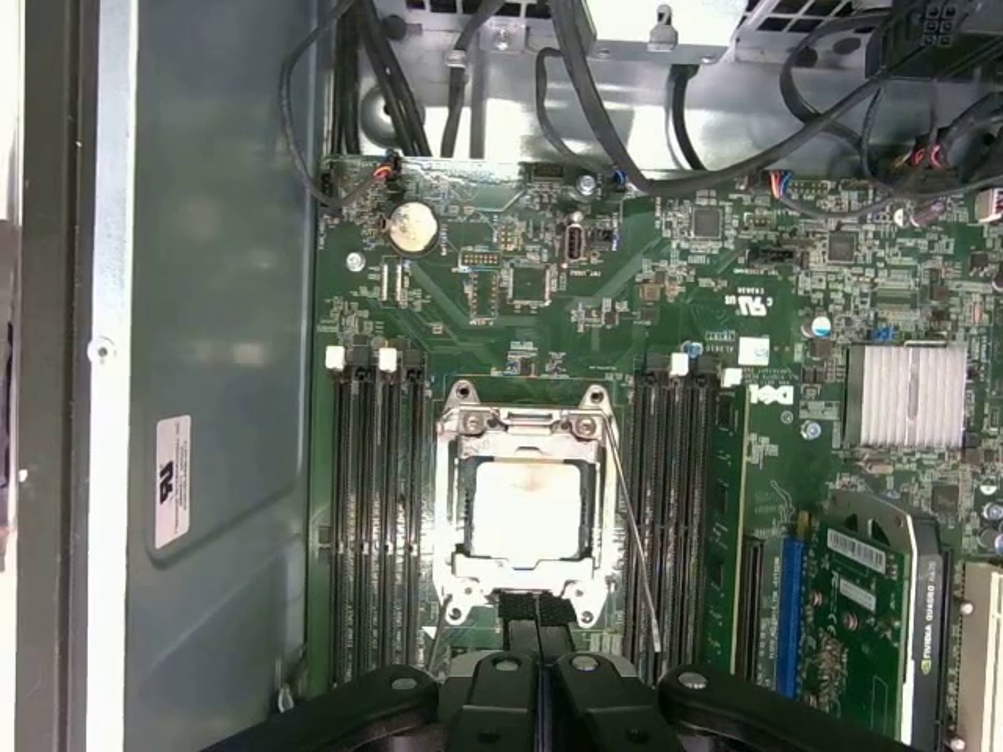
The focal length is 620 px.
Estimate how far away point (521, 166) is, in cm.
26.2
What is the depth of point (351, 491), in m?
0.263
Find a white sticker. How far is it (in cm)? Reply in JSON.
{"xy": [174, 478], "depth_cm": 15.2}
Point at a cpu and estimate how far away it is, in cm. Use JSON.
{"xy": [533, 511], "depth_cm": 25.8}
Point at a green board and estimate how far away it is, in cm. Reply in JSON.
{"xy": [517, 314], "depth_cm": 26.4}
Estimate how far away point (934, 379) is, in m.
0.259
